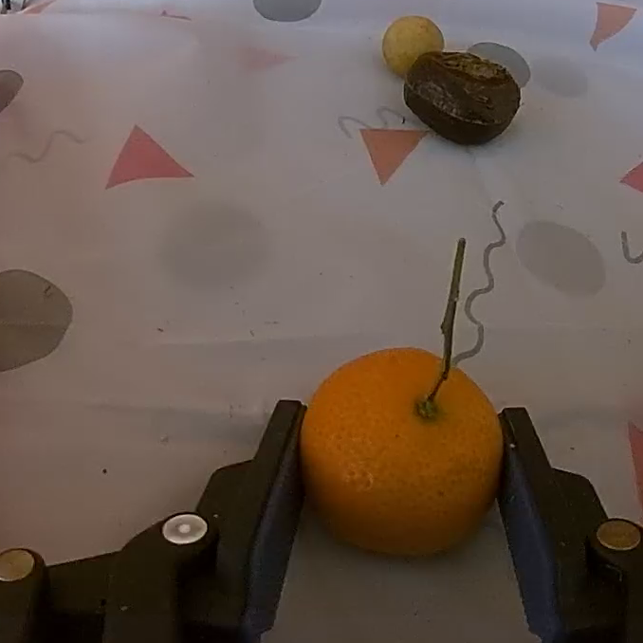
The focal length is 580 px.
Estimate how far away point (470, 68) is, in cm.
20.4
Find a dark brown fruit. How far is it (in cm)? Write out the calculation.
Pixel: (463, 96)
Opposite edges: (409, 70), (510, 120)
Size in pixels = sqrt((510 - 409)^2 + (120 - 70)^2) = 113 px
Real size: about 4.0 cm
Distance from the camera = focal length * real size / size in pixels = 580 * 4.0 / 113 = 20.5 cm
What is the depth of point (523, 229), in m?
0.182
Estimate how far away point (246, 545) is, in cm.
7.4
